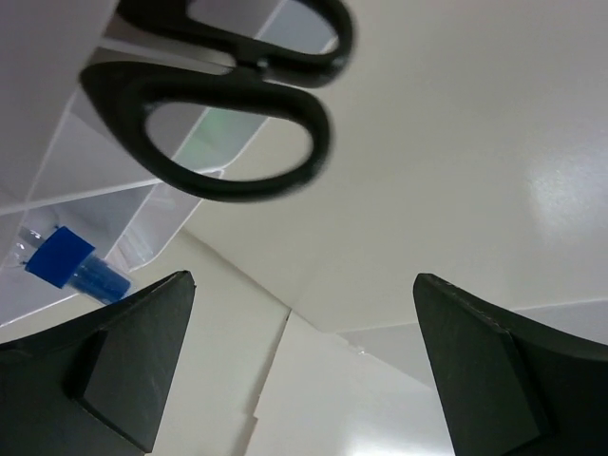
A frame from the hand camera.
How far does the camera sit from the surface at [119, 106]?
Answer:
The camera sees the surface at [119, 106] at a depth of 3.5 in.
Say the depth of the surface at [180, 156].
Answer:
The surface at [180, 156] sits 7.3 in from the camera.
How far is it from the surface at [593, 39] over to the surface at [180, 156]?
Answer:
Straight-line distance, the surface at [593, 39] to the surface at [180, 156]: 10.5 in.
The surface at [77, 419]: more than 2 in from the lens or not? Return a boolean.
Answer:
true
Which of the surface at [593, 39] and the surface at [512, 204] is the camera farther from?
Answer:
Ranking the surface at [593, 39] and the surface at [512, 204] by depth, the farther comes out as the surface at [512, 204].
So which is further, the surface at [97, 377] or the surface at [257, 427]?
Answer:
Of the surface at [97, 377] and the surface at [257, 427], the more distant from the viewpoint is the surface at [257, 427].
